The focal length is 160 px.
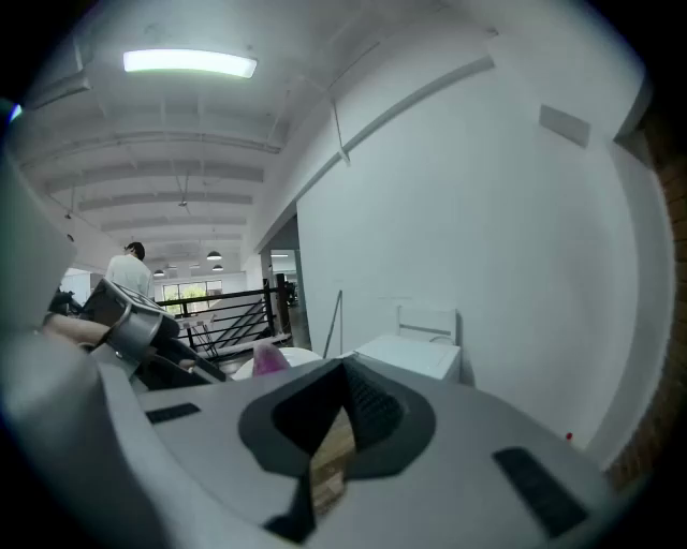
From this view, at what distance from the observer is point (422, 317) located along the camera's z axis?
0.797 m

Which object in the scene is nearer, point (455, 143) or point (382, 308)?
point (455, 143)

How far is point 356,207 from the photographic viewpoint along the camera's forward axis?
1.142 m

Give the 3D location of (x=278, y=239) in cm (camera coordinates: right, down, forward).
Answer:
(-173.0, -95.6, 404.1)

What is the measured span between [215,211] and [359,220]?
4.890 meters

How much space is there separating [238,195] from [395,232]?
175.87 inches

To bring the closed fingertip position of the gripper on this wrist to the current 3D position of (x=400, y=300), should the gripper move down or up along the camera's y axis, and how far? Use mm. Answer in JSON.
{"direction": "down", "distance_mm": 95}

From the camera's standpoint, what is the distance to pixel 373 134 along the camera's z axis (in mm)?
951

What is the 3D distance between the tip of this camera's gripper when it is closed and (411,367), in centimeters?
58.9

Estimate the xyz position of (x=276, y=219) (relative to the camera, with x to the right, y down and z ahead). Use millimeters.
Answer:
(-1075, -899, 2382)

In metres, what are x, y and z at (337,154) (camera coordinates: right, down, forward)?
(-0.057, -1.037, 1.199)

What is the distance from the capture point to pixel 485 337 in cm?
57.1

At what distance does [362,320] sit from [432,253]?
0.692 m

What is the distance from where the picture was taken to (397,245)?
916 millimetres

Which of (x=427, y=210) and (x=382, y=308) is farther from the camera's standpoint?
(x=382, y=308)

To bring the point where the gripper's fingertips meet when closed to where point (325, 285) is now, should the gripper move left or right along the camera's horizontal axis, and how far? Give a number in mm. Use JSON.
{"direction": "left", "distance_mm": 171}

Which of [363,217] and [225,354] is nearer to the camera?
[363,217]

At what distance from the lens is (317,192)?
1553 mm

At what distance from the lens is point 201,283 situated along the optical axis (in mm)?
4824

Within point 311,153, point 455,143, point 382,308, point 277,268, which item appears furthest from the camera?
point 277,268

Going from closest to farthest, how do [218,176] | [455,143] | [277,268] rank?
[455,143]
[218,176]
[277,268]

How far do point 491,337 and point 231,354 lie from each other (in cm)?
309.0

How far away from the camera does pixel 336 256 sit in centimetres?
137.7

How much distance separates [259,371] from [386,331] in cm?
100.1

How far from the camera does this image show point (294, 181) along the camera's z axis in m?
1.816

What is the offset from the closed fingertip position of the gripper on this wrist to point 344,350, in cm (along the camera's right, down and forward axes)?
(0.4, 62.1, 128.7)

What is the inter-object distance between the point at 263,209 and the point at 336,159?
7.950ft
